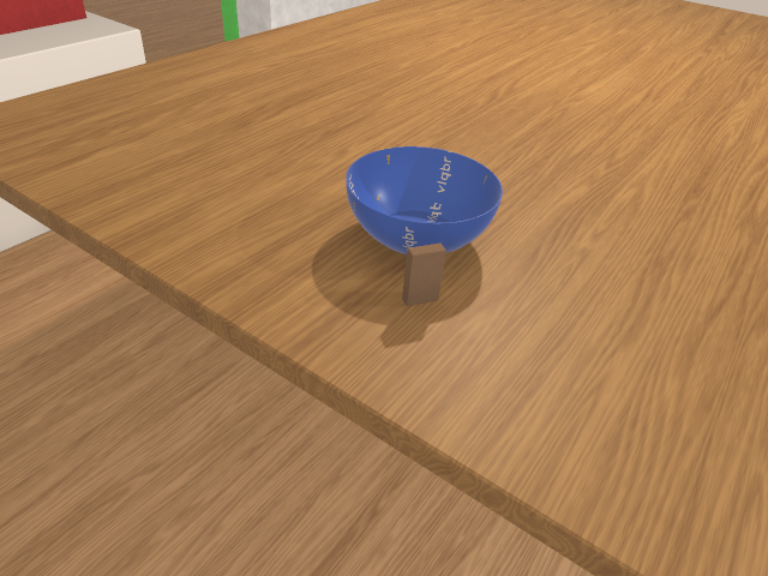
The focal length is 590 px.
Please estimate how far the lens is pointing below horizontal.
39 degrees

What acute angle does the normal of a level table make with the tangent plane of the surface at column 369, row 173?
17 degrees

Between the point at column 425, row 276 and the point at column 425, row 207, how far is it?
165 mm

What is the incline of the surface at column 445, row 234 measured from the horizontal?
80 degrees

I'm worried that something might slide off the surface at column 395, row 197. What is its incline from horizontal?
46 degrees

